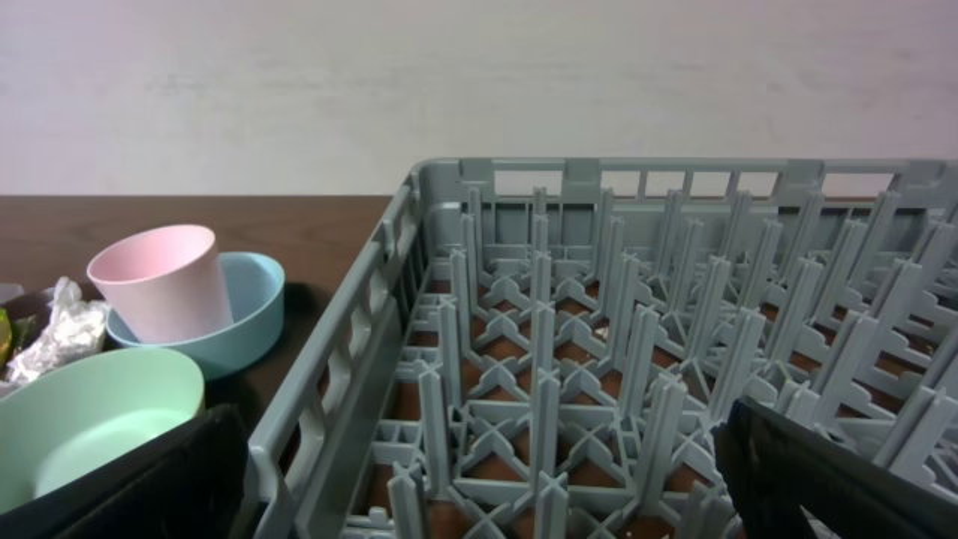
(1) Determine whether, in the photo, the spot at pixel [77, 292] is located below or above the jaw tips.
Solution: above
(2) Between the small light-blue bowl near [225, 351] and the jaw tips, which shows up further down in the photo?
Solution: the jaw tips
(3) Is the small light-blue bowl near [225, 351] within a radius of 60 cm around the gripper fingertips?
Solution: yep
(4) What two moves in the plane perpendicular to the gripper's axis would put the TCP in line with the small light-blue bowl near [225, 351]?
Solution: 17.3 cm to the left, then 11.9 cm down
